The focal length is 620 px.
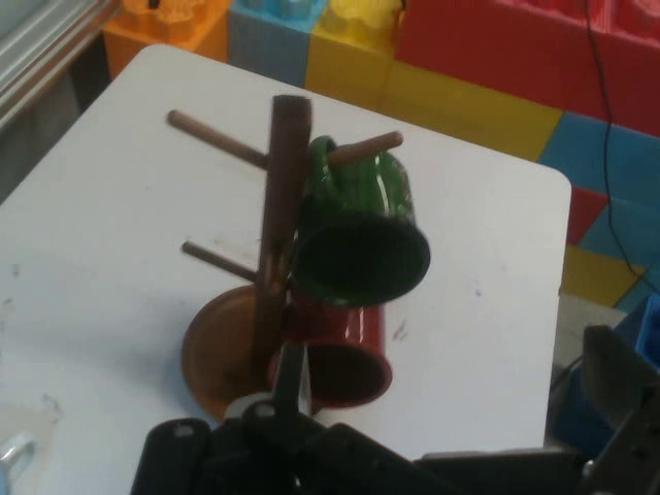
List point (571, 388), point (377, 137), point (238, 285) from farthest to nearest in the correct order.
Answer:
point (571, 388) > point (238, 285) > point (377, 137)

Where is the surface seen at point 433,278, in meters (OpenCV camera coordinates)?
(0.112, 0.036, 0.684)

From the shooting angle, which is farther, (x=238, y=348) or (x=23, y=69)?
(x=23, y=69)

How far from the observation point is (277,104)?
0.34 meters

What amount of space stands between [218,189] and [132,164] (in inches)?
4.04

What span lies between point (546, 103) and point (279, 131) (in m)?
0.82

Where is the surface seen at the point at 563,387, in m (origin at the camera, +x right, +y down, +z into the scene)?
(0.480, 0.291, 1.298)

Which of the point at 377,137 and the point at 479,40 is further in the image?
the point at 479,40

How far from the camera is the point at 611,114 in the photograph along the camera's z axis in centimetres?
102.8

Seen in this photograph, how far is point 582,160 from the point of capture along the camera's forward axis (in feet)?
3.65

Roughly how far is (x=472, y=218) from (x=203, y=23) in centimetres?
58.3

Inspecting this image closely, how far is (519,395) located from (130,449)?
14.28 inches

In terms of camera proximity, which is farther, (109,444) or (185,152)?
(185,152)

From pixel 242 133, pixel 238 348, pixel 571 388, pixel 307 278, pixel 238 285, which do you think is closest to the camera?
pixel 307 278

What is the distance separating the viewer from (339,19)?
3.465ft

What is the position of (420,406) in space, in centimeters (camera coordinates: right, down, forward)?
(8.4, 15.2, 59.0)

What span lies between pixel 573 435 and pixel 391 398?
2.451ft

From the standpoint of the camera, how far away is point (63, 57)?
0.94 metres

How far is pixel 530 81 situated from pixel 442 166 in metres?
0.34

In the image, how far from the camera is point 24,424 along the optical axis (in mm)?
531

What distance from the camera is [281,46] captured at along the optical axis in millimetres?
1104

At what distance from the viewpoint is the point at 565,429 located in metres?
1.19

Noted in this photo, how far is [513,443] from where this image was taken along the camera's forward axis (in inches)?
22.97
